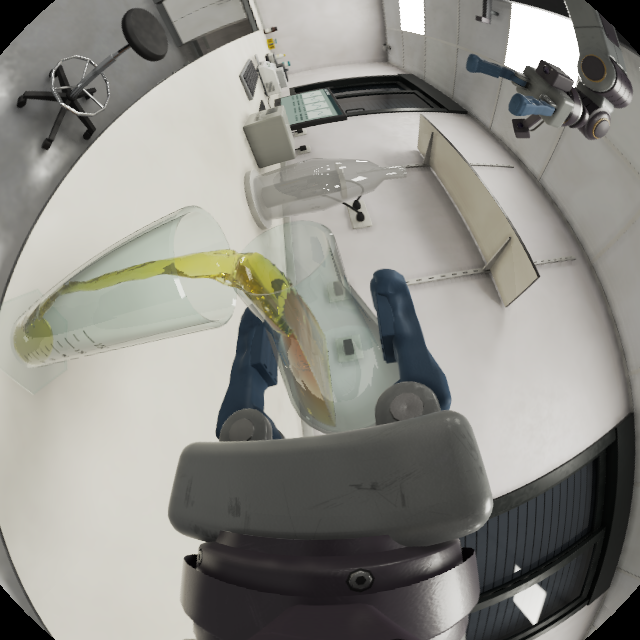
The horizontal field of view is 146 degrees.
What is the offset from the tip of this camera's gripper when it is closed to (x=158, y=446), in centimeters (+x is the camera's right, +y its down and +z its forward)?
(-16.7, 13.7, 7.3)

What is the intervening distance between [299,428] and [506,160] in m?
1.87

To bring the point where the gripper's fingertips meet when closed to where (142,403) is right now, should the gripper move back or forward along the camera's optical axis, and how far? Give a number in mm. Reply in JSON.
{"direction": "forward", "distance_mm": 70}

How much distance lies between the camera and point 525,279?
23.99 inches

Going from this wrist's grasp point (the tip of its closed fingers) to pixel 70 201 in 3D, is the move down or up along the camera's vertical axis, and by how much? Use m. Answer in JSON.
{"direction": "up", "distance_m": 0.096}

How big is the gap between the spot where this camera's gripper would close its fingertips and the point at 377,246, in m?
0.91

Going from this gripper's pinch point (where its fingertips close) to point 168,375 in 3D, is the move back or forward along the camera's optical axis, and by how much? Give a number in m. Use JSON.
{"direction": "forward", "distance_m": 0.121}

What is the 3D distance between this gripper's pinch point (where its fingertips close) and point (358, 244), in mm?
914

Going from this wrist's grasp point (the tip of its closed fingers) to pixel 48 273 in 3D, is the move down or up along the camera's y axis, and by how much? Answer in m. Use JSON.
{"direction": "up", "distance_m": 0.028}

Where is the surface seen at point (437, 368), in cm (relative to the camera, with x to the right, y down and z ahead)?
(3.6, 1.5, 6.9)

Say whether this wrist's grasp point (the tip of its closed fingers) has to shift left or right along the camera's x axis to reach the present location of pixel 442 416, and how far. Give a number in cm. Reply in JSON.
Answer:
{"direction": "right", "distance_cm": 2.3}

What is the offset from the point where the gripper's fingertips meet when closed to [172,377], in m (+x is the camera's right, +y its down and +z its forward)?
(-0.172, 0.074, 0.127)

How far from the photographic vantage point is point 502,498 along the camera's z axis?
1.743 feet

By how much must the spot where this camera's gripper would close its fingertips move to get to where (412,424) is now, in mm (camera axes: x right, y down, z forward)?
(17, 28, -79)

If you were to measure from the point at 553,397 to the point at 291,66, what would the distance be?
414.7 cm

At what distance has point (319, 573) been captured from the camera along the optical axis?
0.073 feet

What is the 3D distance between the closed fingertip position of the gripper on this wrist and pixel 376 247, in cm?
90.6

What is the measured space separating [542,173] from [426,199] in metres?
0.88

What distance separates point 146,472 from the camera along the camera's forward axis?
16.7cm

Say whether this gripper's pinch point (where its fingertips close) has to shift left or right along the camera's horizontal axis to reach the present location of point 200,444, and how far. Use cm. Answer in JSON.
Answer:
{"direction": "left", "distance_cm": 3.2}
